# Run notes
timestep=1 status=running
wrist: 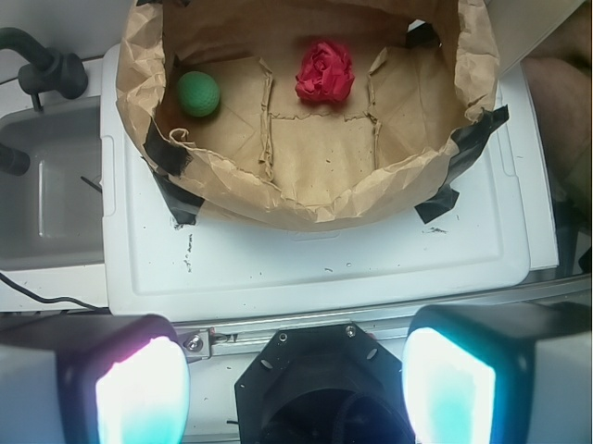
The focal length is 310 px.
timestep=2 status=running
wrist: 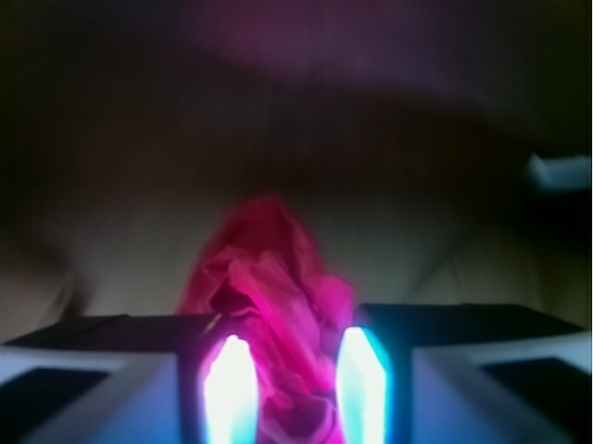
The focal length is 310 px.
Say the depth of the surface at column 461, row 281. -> 98 mm
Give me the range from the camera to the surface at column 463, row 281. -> 98 mm
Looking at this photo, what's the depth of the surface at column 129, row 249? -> 100 mm
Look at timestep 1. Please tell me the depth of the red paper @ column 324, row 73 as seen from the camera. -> 263 mm
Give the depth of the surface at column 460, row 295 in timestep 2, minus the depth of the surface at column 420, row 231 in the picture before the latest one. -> -195 mm
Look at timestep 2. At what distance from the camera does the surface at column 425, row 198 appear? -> 105 mm
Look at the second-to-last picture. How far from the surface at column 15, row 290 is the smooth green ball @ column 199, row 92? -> 291 mm
